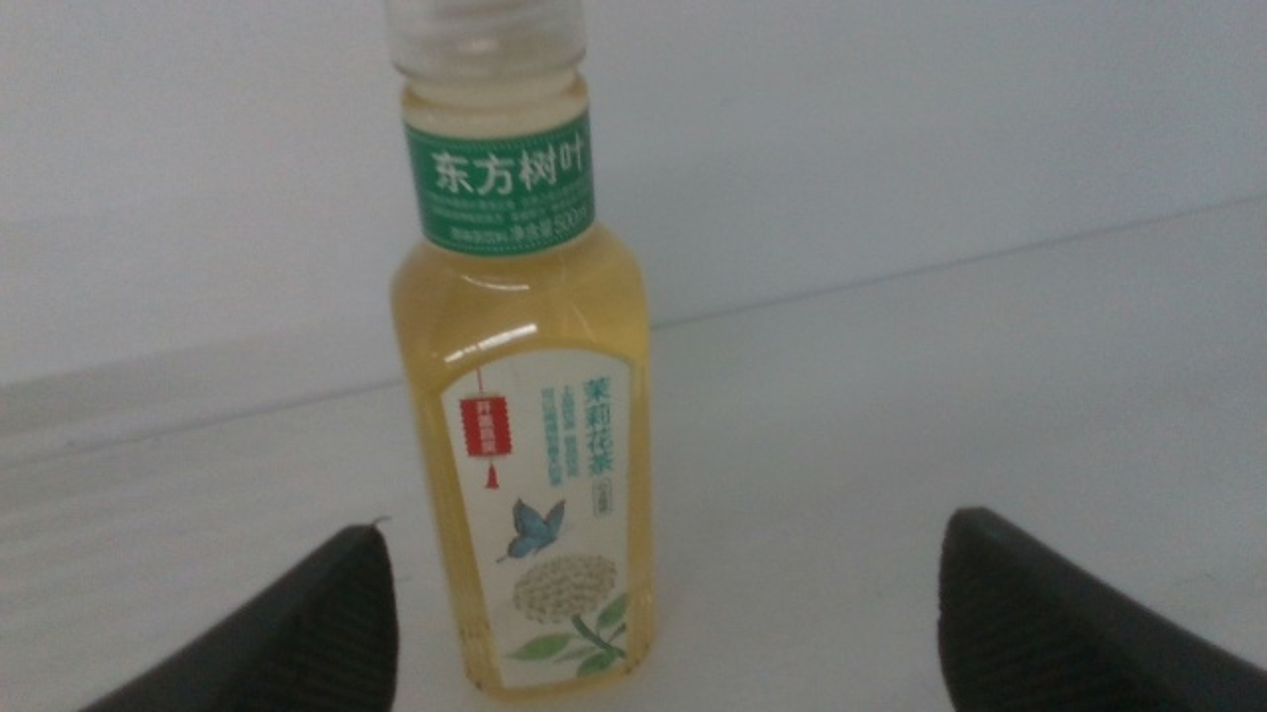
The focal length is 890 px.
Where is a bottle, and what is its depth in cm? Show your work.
Location: (517, 287)
Edges: (404, 360), (647, 311)
Span in pixels = sqrt((647 - 404)^2 + (360 - 311)^2) = 248 px
Real span ≈ 5.9 cm
Distance = focal length * real span / span in pixels = 890 * 5.9 / 248 = 21.2 cm
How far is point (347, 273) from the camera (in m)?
0.384
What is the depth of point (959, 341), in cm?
43.1
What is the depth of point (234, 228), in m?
0.356
